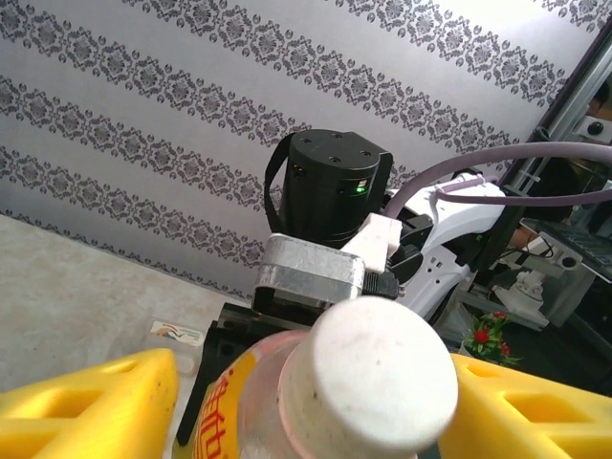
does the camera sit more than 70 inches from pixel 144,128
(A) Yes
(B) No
B
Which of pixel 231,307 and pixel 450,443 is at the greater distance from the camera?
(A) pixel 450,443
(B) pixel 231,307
B
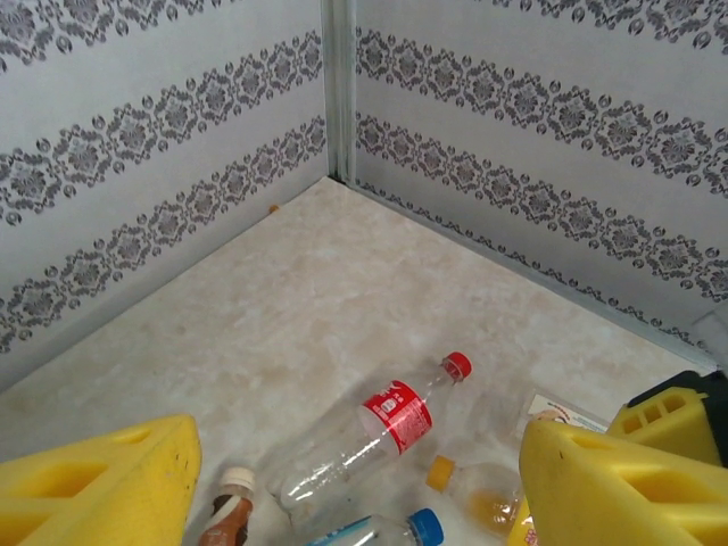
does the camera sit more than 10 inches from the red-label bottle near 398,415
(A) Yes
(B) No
A
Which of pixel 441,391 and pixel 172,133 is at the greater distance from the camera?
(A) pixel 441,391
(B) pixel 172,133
B
